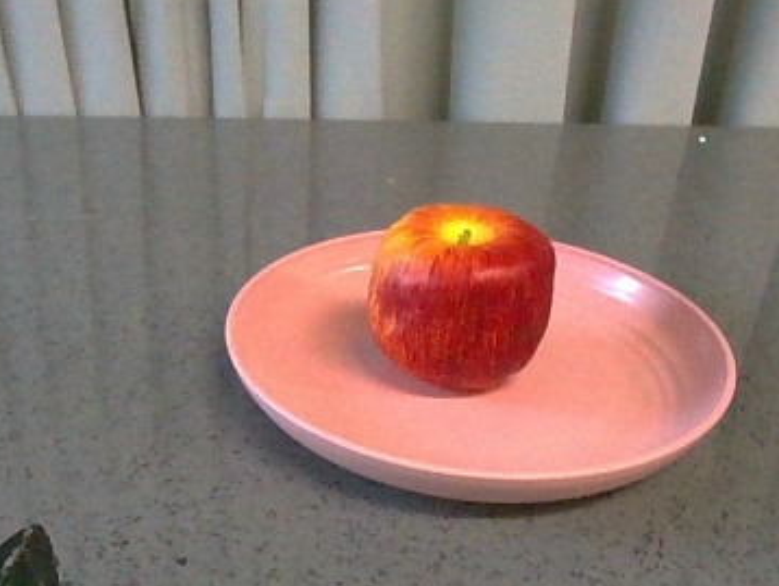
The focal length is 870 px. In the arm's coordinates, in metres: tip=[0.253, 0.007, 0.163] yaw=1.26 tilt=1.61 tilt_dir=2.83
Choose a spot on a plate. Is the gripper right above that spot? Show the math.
Plate: at (634, 410)
Going straight down, the gripper lands: below the image
Error right in the image ~ 0.113 m
Error up in the image ~ 0.204 m
Image right, in the arm's axes = (cos(yaw), sin(yaw)) = (cos(1.26), sin(1.26)) = (0.306, 0.952)
Image up, in the arm's axes = (-sin(yaw), cos(yaw)) = (-0.952, 0.306)
Move = error right * image right + error up * image up = 0.113 * (0.306, 0.952) + 0.204 * (-0.952, 0.306) = (-0.160, 0.170) m
Target = tip + move = (0.253, 0.007) + (-0.160, 0.170) = (0.093, 0.177) m
Length of the move = sqrt((-0.160)**2 + 0.170**2) = 0.233 m
Lined up (within 0.02 m)? 0.233 >= 0.02, so no
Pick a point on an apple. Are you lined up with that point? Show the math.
Apple: at (460, 297)
Going straight down, the gripper lands: below the image
Error right in the image ~ 0.040 m
Error up in the image ~ 0.201 m
Image right, in the arm's axes = (cos(yaw), sin(yaw)) = (cos(1.26), sin(1.26)) = (0.306, 0.952)
Image up, in the arm's axes = (-sin(yaw), cos(yaw)) = (-0.952, 0.306)
Move = error right * image right + error up * image up = 0.040 * (0.306, 0.952) + 0.201 * (-0.952, 0.306) = (-0.179, 0.100) m
Target = tip + move = (0.253, 0.007) + (-0.179, 0.100) = (0.074, 0.107) m
Length of the move = sqrt((-0.179)**2 + 0.100**2) = 0.205 m
Lined up (within 0.02 m)? 0.205 >= 0.02, so no
